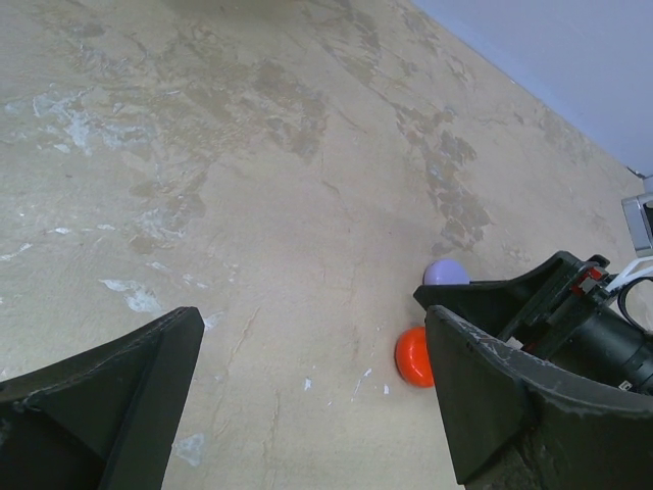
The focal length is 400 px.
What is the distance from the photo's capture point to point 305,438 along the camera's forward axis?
27.0 centimetres

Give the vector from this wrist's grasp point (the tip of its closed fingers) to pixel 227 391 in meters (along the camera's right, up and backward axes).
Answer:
(-0.058, -0.066, -0.103)

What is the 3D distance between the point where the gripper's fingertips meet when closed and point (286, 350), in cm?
14.3

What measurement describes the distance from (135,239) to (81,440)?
0.19 metres

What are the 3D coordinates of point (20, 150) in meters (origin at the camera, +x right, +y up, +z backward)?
(-0.181, 0.057, -0.228)

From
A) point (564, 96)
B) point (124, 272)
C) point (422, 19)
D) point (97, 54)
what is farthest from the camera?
point (564, 96)

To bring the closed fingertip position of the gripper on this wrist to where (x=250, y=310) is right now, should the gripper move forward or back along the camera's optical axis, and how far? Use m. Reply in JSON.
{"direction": "forward", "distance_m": 0.127}

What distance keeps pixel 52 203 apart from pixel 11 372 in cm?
9.4

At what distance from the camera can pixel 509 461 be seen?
8.0 cm

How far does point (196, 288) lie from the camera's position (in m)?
0.26

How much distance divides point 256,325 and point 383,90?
28.7 cm

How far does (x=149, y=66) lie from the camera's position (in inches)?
11.26

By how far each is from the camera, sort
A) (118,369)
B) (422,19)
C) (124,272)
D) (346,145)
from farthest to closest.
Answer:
(422,19)
(346,145)
(124,272)
(118,369)

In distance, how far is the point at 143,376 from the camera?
0.10 metres

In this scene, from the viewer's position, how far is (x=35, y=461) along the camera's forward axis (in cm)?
6.5

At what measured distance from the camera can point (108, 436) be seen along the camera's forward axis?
0.09 meters

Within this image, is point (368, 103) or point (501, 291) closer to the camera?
point (501, 291)

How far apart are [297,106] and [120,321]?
227mm

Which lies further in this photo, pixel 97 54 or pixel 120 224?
pixel 97 54

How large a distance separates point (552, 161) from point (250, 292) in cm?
52.5

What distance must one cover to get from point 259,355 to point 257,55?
252mm

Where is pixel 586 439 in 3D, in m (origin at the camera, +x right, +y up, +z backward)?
(0.037, -0.028, -0.057)

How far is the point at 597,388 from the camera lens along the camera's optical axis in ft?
0.25

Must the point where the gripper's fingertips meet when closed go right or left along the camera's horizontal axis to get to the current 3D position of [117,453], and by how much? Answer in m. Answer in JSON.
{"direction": "left", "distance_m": 0.041}

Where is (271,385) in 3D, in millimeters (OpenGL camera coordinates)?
(-40, -92, -268)

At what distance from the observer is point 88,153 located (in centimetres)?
24.7

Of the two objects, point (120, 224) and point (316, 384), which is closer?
point (120, 224)
